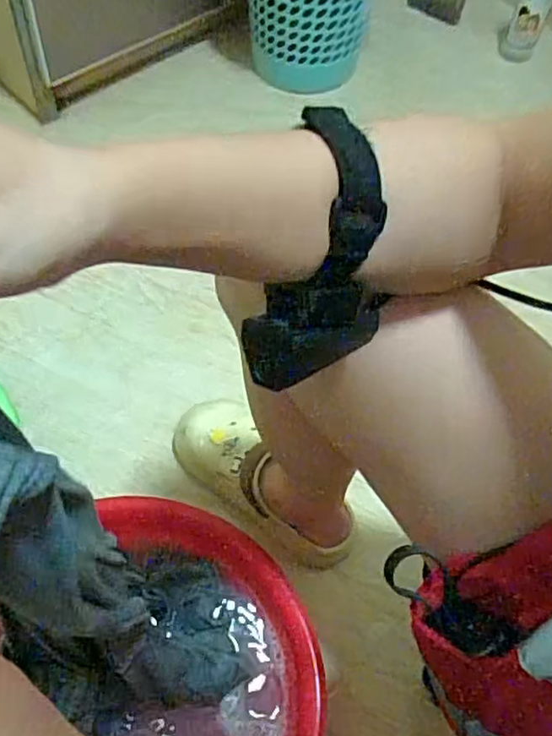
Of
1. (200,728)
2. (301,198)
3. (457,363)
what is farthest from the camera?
(200,728)

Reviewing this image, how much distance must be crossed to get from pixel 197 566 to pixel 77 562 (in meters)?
0.122

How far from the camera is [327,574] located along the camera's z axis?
71.8 centimetres

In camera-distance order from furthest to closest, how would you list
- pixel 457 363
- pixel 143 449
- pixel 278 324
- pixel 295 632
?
pixel 143 449
pixel 295 632
pixel 457 363
pixel 278 324

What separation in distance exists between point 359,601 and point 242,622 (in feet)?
0.527

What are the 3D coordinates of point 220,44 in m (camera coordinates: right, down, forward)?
(-0.104, -0.556, 1.171)

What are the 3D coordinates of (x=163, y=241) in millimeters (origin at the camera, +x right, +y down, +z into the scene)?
(-42, -43, 231)

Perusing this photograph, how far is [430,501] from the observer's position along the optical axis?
0.435m

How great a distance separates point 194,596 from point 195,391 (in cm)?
29.8

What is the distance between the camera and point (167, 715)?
0.561 metres

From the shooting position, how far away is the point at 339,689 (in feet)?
2.208

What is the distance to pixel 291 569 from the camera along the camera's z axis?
28.18 inches

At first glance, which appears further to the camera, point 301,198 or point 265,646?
point 265,646

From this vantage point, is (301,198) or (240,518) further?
(240,518)

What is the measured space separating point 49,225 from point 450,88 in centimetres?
138.7

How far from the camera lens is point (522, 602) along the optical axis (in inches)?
15.78

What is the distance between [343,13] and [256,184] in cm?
94.4

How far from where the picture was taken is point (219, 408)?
0.781 meters

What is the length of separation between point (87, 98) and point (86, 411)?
0.597 metres

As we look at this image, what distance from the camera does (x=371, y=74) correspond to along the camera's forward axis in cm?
135.0

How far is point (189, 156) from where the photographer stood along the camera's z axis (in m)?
0.239

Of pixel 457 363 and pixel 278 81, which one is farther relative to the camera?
pixel 278 81

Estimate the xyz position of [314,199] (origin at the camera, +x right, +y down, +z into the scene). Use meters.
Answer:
(0.014, -0.067, 0.272)
